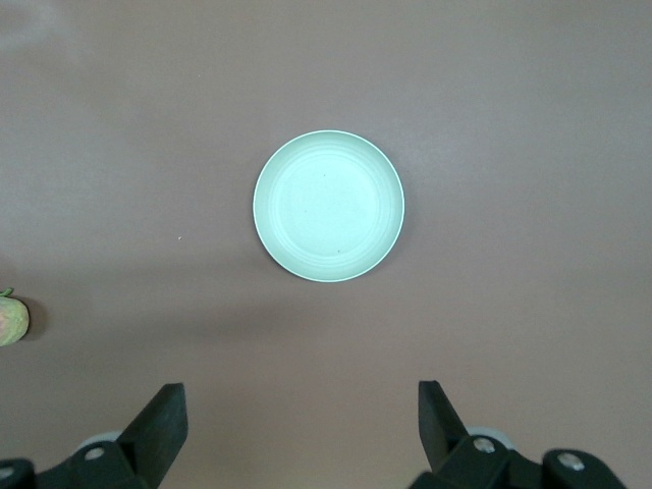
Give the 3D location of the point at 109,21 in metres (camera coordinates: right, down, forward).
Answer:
(-0.328, -0.336, 0.584)

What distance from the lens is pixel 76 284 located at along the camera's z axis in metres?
0.627

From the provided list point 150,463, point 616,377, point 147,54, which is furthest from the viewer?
point 616,377

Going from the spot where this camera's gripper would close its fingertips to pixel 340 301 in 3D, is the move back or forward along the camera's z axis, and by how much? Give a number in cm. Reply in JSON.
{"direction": "forward", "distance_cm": 46.4}

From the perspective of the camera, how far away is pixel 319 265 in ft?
2.008

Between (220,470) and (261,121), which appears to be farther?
(220,470)

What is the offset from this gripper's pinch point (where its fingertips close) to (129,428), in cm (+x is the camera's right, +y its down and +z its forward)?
(-4.8, -0.5, -4.7)

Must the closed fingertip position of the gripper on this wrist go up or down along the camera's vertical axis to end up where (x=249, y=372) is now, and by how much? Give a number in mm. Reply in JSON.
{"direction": "down", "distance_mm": 146}

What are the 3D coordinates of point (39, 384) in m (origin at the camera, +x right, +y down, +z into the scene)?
(-0.478, 0.229, 0.645)

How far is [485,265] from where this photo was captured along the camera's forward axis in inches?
24.46

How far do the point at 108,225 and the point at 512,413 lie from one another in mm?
721

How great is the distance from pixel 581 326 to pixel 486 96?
39.7 centimetres

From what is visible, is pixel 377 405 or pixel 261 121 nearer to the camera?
pixel 261 121

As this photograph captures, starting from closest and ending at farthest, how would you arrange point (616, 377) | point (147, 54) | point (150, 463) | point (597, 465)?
point (597, 465)
point (150, 463)
point (147, 54)
point (616, 377)

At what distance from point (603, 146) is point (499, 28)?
241mm

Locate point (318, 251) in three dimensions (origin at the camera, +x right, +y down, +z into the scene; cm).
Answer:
(-1.6, 0.8, 61.5)

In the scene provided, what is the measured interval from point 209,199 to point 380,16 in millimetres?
376

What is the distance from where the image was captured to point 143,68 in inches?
23.28

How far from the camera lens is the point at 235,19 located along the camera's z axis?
58.3cm

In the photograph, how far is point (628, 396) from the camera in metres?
0.643

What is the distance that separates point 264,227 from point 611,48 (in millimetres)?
586

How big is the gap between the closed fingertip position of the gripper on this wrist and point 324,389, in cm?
51.1

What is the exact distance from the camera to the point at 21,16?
0.584 metres

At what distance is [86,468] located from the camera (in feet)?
0.320

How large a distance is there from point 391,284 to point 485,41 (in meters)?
0.394

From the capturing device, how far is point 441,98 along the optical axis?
59.4cm

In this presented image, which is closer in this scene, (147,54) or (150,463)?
(150,463)
